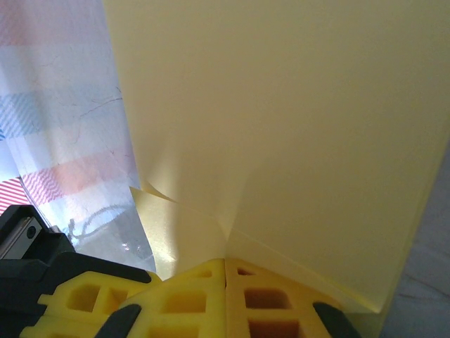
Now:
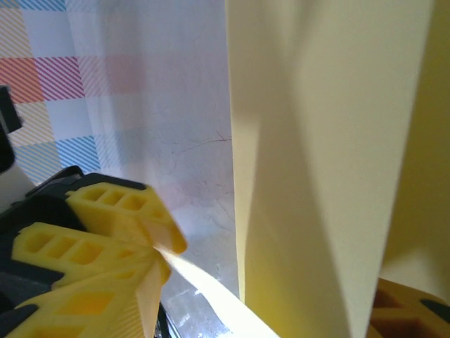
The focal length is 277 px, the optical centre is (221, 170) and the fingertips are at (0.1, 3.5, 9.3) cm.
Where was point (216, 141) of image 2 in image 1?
[117, 100]
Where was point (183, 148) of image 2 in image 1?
[83, 110]
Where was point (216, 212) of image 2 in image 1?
[129, 188]
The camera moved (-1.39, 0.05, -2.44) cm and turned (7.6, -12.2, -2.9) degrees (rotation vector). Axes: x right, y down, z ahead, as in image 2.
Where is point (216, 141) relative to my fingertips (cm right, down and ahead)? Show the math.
Match in image 1: (117, 100)
Lens distortion: small
With the camera's turn undone = (117, 100) rotated by (-7.6, 12.2, 2.9) degrees = (184, 137)
Disparity in x = 184 − 216 = -32 px
Pixels from centre = 184 − 221 = -37 px
Depth = (focal length × move right − pixels from centre × move ahead) ÷ disparity = (277 × (-1.39) − (-37) × (-2.44)) ÷ (-32) = (-385.03 − 90.28) ÷ (-32) = -475.31 ÷ (-32) = 14.9 cm
Right of the camera = (x − centre x) × depth ÷ focal length = (216 − 221) × 14.9 ÷ 277 = -0.3 cm
Down from the camera = (y − centre y) × depth ÷ focal length = (141 − 170) × 14.9 ÷ 277 = -1.6 cm
From the fingertips = (right, down, depth) − fingertips = (-0.3, -1.6, 14.9) − (0.1, 3.5, 9.3) = (-0.4, -5.1, 5.6) cm
Between the fingers? no
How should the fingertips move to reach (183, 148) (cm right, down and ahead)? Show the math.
Match in image 1: (83, 110)
Lens distortion: small
With the camera's turn undone = (83, 110) rotated by (-7.6, 12.2, 2.9) degrees = (154, 146)
Disparity in x = 154 − 183 = -29 px
Pixels from centre = 154 − 221 = -67 px
Depth = (focal length × move right − pixels from centre × move ahead) ÷ disparity = (277 × (-1.39) − (-67) × (-2.44)) ÷ (-29) = (-385.03 − 163.48) ÷ (-29) = -548.51 ÷ (-29) = 18.9 cm
Right of the camera = (x − centre x) × depth ÷ focal length = (183 − 221) × 18.9 ÷ 277 = -2.6 cm
Down from the camera = (y − centre y) × depth ÷ focal length = (148 − 170) × 18.9 ÷ 277 = -1.5 cm
From the fingertips = (right, down, depth) − fingertips = (-2.6, -1.5, 18.9) − (0.1, 3.5, 9.3) = (-2.7, -5.0, 9.6) cm
Between the fingers? no
